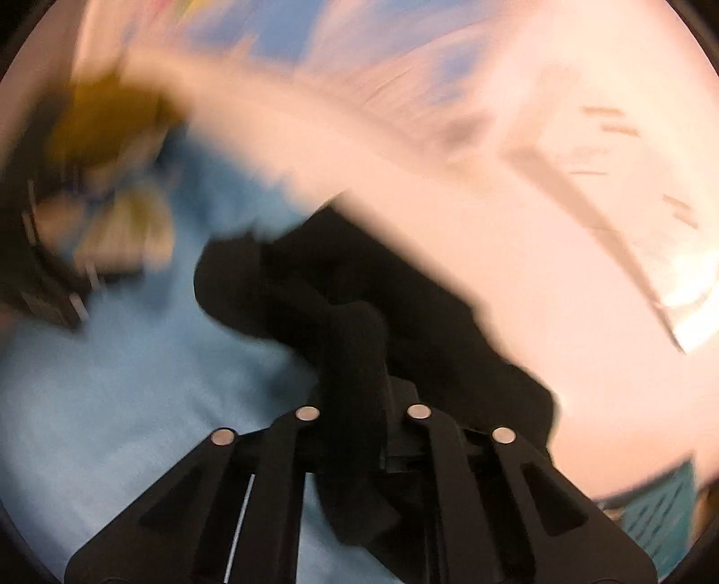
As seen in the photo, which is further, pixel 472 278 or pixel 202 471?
pixel 472 278

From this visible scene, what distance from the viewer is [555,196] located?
0.476ft

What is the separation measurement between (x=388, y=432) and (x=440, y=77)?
0.204 metres

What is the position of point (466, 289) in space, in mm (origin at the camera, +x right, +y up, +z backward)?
(90, 4, -219)

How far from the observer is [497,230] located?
18.1cm

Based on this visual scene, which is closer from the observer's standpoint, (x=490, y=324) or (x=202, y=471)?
(x=202, y=471)

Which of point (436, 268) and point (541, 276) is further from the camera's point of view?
point (436, 268)

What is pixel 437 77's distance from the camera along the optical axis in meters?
0.142

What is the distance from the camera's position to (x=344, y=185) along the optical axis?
22.7 cm

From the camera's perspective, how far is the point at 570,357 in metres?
0.191

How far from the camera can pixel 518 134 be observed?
0.451 ft

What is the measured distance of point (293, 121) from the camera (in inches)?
8.22

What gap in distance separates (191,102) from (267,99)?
129 mm

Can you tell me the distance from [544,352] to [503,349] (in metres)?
0.039

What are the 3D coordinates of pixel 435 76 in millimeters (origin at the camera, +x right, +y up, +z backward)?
(53, 147, -142)

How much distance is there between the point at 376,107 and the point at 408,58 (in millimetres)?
48

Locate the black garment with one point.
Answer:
(359, 288)

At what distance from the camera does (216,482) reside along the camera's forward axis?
51 millimetres
